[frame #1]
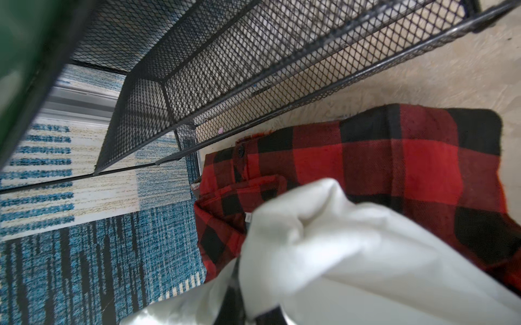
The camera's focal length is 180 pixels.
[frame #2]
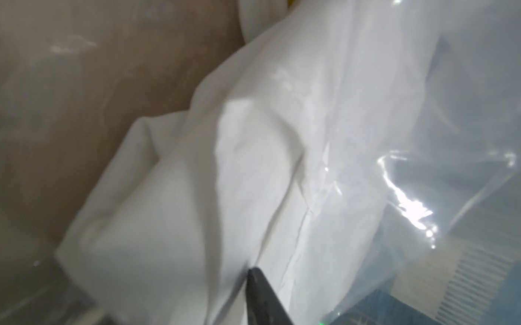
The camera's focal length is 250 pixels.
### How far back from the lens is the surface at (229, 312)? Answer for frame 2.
8.8 centimetres

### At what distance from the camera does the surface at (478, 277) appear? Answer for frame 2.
61.8 centimetres

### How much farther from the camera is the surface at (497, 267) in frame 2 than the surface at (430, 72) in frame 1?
42.4 centimetres

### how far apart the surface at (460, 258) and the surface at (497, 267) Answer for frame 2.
5.1 centimetres

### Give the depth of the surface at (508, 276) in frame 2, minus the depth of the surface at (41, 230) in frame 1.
36.9 centimetres

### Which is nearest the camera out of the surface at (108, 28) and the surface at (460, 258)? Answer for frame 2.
the surface at (108, 28)

